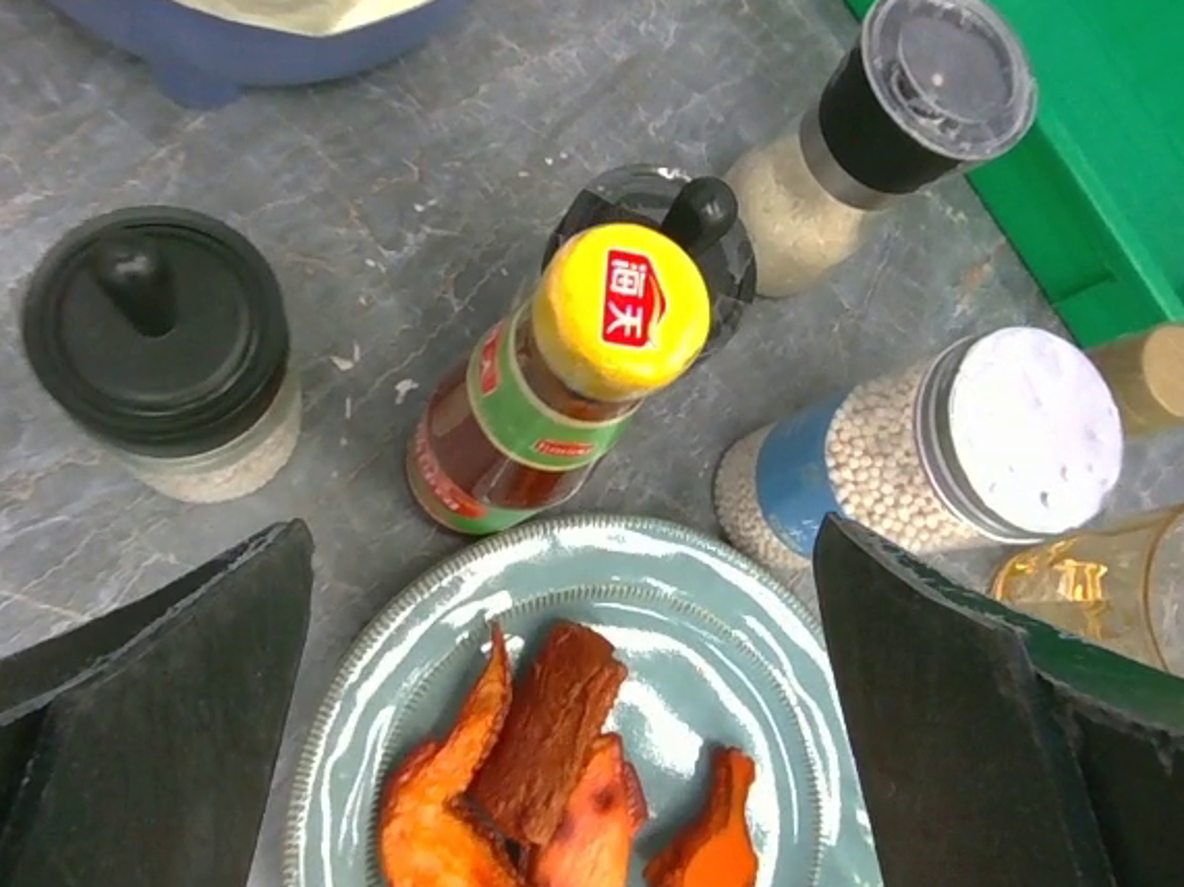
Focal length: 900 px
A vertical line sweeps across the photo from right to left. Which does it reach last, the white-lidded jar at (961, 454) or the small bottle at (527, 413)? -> the small bottle
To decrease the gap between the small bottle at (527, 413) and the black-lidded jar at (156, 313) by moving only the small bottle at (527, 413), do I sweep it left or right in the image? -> left
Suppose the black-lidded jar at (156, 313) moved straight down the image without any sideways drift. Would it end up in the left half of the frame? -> yes
